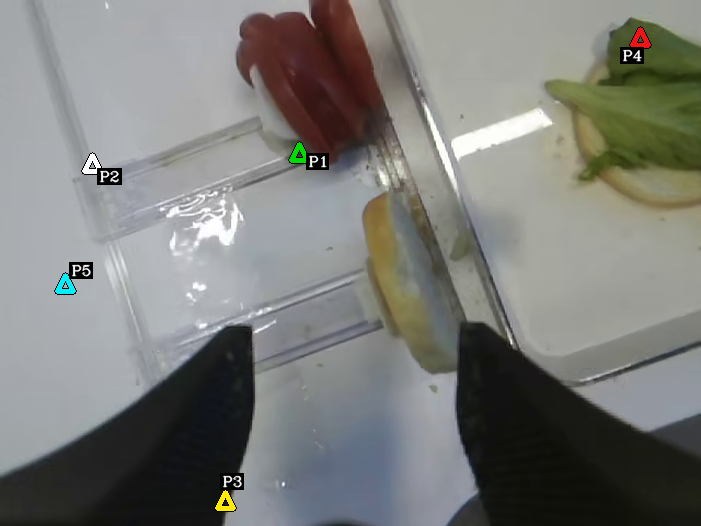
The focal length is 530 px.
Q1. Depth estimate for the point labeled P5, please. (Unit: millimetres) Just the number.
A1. 313

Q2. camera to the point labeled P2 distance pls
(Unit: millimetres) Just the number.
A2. 317

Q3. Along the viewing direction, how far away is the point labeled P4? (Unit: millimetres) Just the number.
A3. 268

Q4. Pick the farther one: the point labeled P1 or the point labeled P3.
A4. point labeled P1

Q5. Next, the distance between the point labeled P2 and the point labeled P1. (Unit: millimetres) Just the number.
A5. 123

